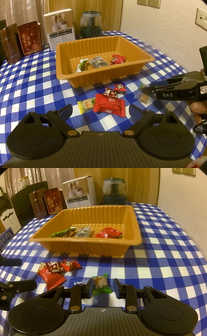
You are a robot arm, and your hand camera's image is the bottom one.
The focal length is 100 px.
Camera distance of the candy @ (100, 281), in centimetres? Just the number.
16.1

From the camera, how far is pixel (143, 294), in centimetres? Just the number.
8.0

camera to pixel (111, 261) longer than camera to pixel (92, 210)?
no

